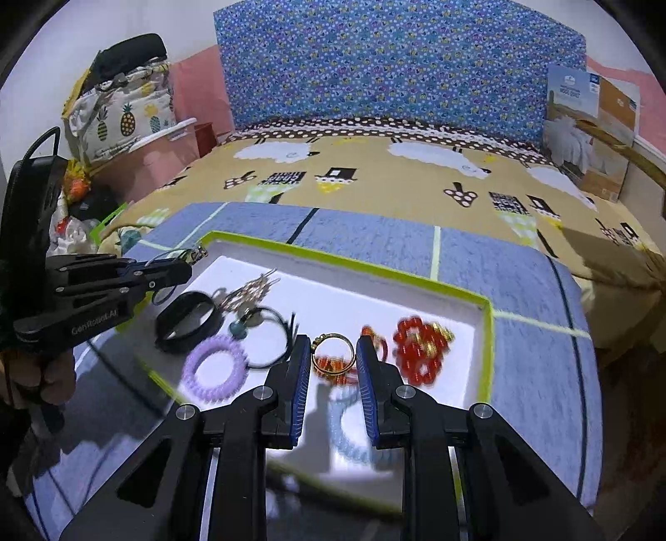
> So how far away from us is pixel column 247, row 79 in this picture? (Unit: m)
1.012 metres
> What's nearer the camera in this picture, pixel column 147, row 165 or pixel column 398, row 307?
pixel column 398, row 307
> Depth of pixel column 226, row 294 from the viewer? (Unit: m)
0.232 metres
